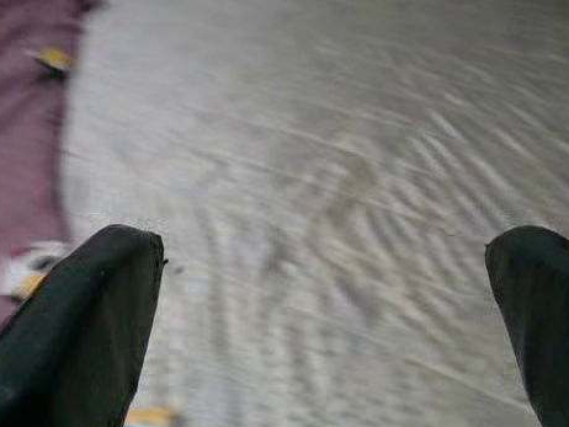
How much is the distance from point (326, 325) to point (64, 143)? (in millimetres)
approx. 480 mm

What distance is point (326, 325) from the camera at? (in millimetres)
approx. 502 mm

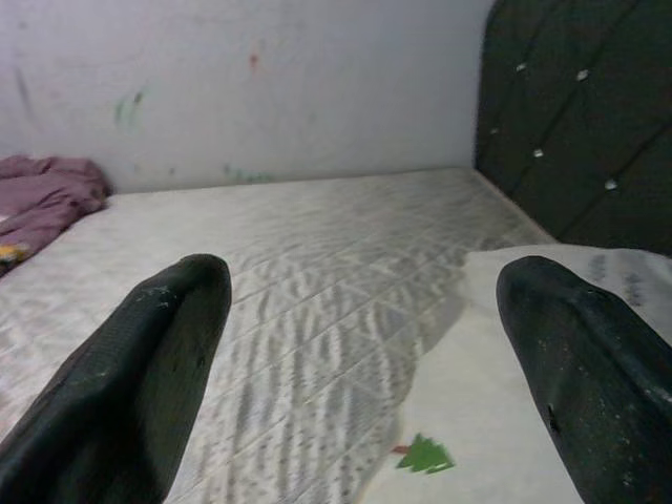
How much is the distance from point (500, 435) to point (610, 295)? (in millimetres)
approx. 343 mm

What distance is point (480, 182) from the camera at? (in millimetres)
approx. 1309 mm

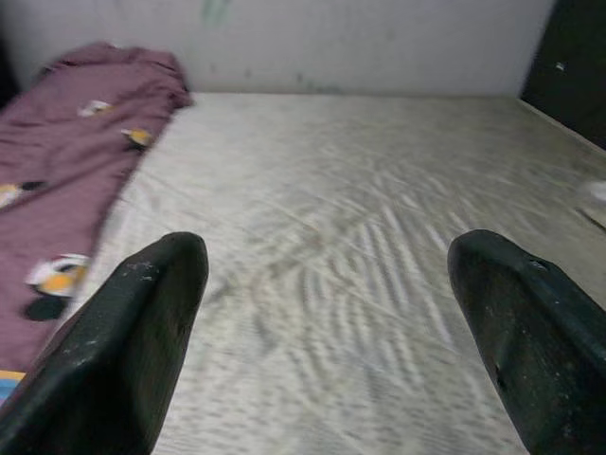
How much is the distance from point (280, 407) to point (159, 124)? (in millimetres)
approx. 876 mm

What distance is point (350, 388) from the camera at? (in millimetres)
approx. 481 mm

